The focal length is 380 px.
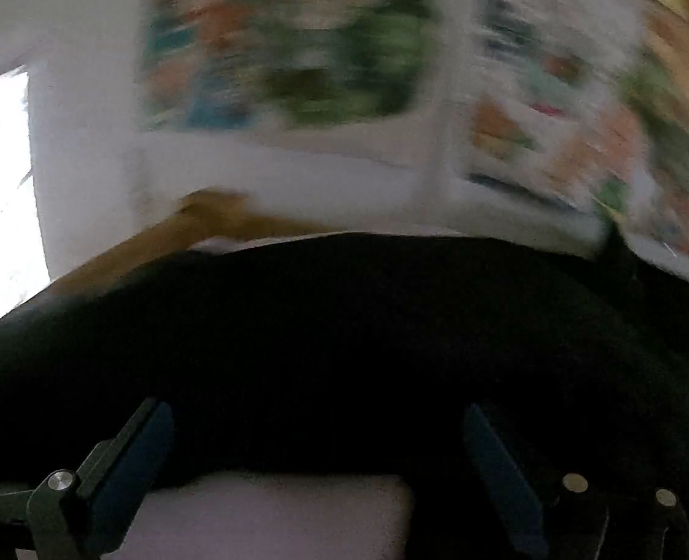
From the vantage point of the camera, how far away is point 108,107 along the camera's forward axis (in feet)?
1.90

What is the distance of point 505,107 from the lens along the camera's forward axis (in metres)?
0.42

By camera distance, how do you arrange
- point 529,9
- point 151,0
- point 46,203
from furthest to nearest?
point 46,203 → point 151,0 → point 529,9

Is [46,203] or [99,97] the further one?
[46,203]

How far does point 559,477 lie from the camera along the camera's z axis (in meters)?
0.07

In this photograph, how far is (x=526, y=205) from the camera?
0.47 metres

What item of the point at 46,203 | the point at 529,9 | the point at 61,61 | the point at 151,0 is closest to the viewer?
the point at 529,9

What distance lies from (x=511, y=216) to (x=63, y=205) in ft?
3.08

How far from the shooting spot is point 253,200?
574 millimetres

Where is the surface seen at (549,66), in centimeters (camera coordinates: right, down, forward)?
(27.2, -27.8, 38.2)

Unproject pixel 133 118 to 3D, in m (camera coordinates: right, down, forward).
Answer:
(-0.382, -0.306, 0.573)

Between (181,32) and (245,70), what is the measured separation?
0.499ft

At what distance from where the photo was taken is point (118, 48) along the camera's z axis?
0.52m

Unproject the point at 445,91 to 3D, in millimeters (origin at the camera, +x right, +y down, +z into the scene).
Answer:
(134, -245, 436)

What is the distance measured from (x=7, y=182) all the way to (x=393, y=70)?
1.12 m

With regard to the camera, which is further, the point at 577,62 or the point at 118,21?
the point at 118,21

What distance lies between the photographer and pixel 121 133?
592 mm

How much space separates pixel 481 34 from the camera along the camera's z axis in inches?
15.38

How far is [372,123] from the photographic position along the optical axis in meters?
0.48

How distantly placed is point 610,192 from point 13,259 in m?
1.51

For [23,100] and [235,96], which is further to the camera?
[23,100]

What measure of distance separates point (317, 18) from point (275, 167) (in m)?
0.23

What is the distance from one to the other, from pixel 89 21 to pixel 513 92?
2.603ft
